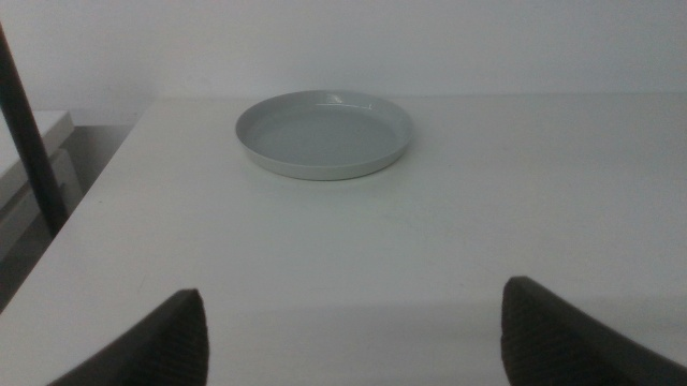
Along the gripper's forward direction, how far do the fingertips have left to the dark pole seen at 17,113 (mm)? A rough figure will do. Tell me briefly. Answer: 259 millimeters in the pointing direction.
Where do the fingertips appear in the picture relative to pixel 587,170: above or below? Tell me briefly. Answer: In the picture, the fingertips are below pixel 587,170.
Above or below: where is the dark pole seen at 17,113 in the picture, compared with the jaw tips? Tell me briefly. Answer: In the picture, the dark pole seen at 17,113 is above the jaw tips.
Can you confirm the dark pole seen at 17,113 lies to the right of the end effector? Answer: no
